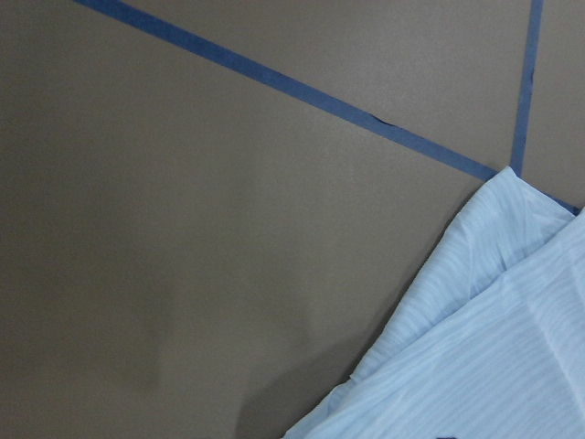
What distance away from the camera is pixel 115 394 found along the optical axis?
177 millimetres

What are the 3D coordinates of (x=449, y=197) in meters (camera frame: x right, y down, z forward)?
(0.090, -0.014, 0.244)

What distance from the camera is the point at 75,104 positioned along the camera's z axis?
19.1 centimetres

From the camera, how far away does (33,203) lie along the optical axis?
179 millimetres

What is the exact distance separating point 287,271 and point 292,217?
27 mm

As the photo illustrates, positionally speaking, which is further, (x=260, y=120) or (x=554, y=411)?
(x=554, y=411)

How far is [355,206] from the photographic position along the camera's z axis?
0.23 meters

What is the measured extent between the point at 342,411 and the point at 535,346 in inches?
5.10

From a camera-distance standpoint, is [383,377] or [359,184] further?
[359,184]

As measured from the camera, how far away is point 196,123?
206 mm

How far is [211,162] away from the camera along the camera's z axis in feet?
0.67

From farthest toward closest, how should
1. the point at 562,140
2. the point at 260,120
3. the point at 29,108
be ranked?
the point at 562,140 → the point at 260,120 → the point at 29,108

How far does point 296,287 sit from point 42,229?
0.377ft

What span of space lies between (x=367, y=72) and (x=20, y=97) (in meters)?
0.17

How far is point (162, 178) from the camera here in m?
0.20

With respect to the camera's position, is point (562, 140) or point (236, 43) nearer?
point (236, 43)

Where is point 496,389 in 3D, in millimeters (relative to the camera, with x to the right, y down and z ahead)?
(110, 91, 230)

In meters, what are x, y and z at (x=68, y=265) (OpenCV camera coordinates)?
(-0.095, 0.018, 0.180)

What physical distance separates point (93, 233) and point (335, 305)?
0.386 feet

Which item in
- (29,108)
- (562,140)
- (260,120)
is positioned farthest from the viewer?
(562,140)

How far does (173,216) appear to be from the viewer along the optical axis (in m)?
0.20

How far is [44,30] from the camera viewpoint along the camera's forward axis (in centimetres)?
19.1

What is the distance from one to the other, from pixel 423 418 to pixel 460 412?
24 mm
